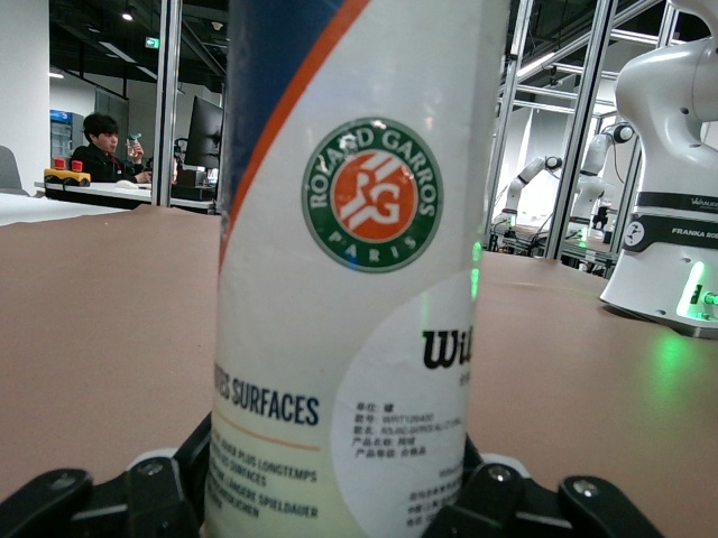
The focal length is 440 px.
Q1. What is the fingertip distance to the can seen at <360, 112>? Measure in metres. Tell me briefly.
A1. Measured from the fingertips, the can seen at <360, 112> is 0.123 m away.

